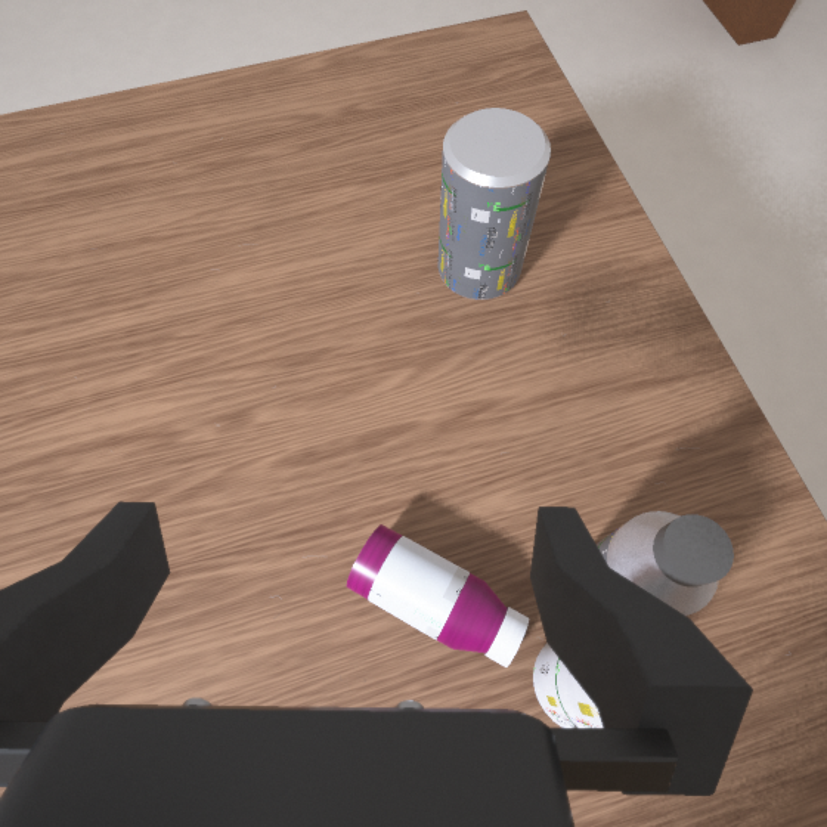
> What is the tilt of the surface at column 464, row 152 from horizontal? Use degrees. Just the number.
1
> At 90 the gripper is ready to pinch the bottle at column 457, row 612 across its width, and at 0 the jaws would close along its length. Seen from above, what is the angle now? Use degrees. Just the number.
28
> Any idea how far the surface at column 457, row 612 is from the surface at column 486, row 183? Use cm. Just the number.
24.7
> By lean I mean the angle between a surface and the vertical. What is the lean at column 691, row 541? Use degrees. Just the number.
90
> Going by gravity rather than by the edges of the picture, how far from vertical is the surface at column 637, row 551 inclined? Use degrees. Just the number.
28
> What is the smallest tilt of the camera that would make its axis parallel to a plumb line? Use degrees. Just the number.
24
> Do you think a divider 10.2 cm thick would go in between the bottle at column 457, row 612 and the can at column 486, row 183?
Yes.
